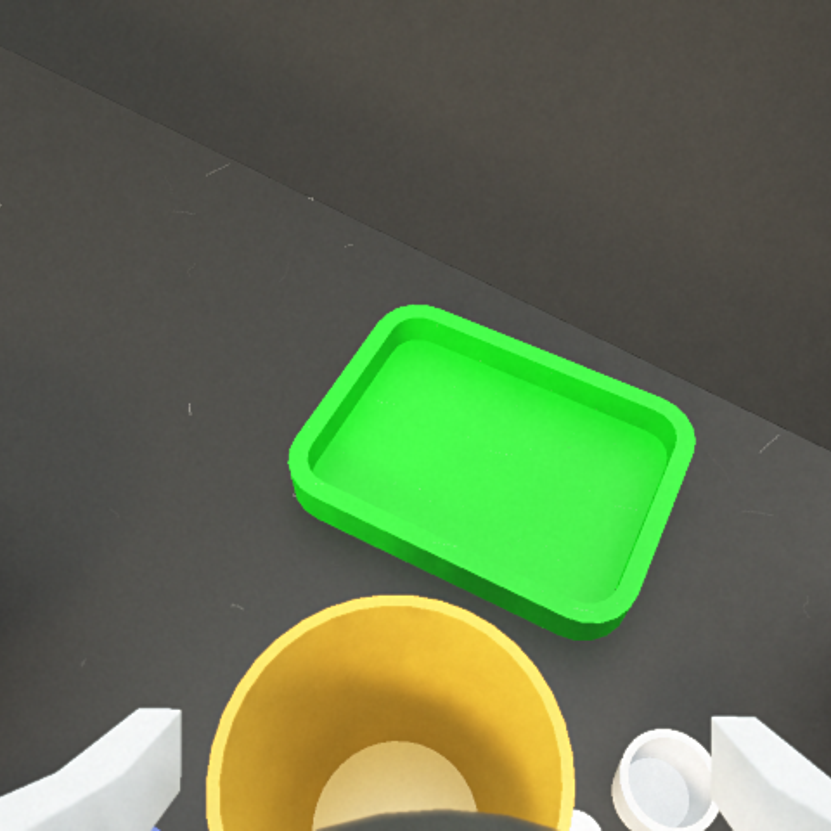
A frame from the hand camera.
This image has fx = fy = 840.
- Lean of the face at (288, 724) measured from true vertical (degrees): 8 degrees
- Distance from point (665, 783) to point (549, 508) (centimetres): 11.2 cm
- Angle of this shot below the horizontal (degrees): 56 degrees
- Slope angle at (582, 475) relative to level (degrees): 0 degrees
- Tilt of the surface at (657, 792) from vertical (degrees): 90 degrees
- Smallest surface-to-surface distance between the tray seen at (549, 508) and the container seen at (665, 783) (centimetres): 4.1 cm
